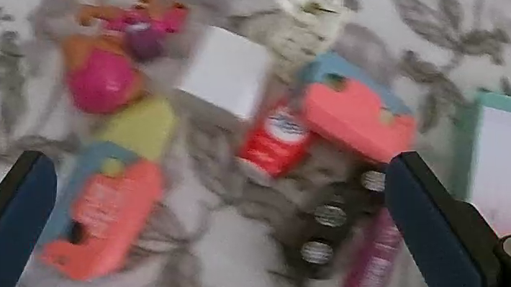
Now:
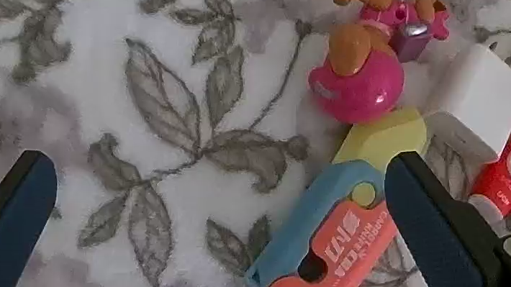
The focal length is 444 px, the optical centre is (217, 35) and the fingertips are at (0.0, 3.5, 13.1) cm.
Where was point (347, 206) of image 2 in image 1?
[95, 178]
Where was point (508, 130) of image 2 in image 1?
[255, 94]
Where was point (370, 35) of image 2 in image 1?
[94, 41]
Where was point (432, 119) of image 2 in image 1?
[177, 99]
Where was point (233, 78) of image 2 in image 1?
[18, 99]
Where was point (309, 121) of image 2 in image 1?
[77, 120]
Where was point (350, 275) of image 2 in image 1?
[110, 237]
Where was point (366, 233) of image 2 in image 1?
[115, 199]
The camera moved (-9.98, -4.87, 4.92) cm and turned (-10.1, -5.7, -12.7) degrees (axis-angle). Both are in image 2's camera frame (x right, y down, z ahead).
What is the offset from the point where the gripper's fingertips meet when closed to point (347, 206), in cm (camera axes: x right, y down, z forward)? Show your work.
Match in image 1: (95, 178)
Lens distortion: too large to triangulate
Estimated depth ≈ 16.5 cm
Right of the camera ≈ 5.3 cm
Down from the camera ≈ 6.9 cm
Offset = (right, down, depth) - fingertips = (5.3, 6.9, 16.5) - (0.0, 3.5, 13.1) = (5.3, 3.4, 3.4) cm
Between the fingers? no
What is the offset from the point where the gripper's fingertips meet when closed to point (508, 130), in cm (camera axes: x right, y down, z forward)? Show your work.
Match in image 1: (255, 94)
Lens distortion: too large to triangulate
Estimated depth ≈ 17.2 cm
Right of the camera ≈ 13.6 cm
Down from the camera ≈ 4.5 cm
Offset = (right, down, depth) - fingertips = (13.6, 4.5, 17.2) - (0.0, 3.5, 13.1) = (13.6, 1.0, 4.1) cm
Between the fingers? no
